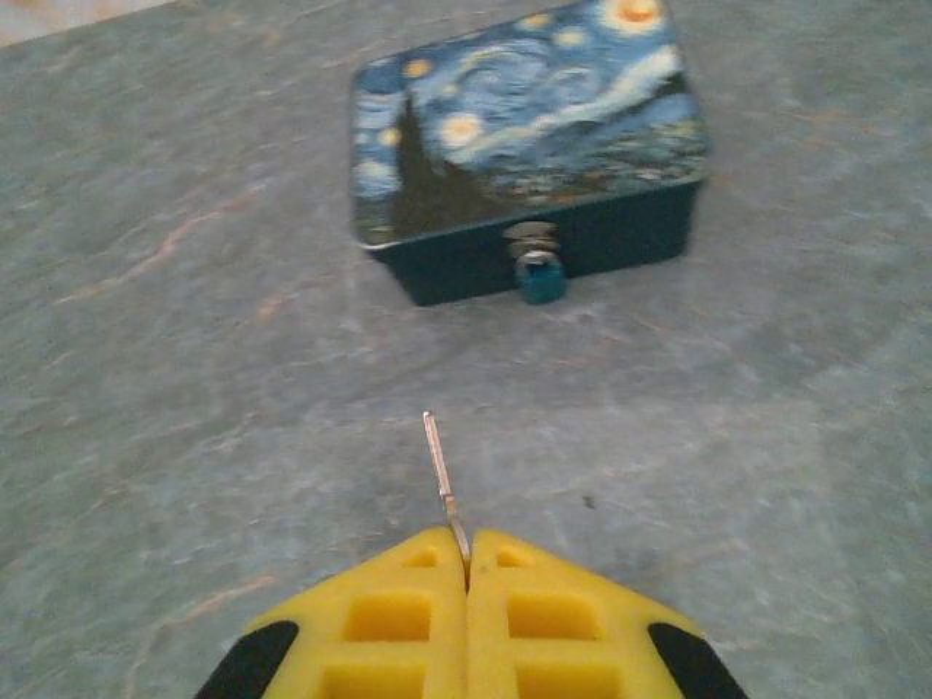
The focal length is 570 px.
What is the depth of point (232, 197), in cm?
42.4
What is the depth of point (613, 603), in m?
0.07
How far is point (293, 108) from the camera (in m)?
0.44
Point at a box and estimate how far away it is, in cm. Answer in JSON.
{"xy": [532, 149], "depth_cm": 27.8}
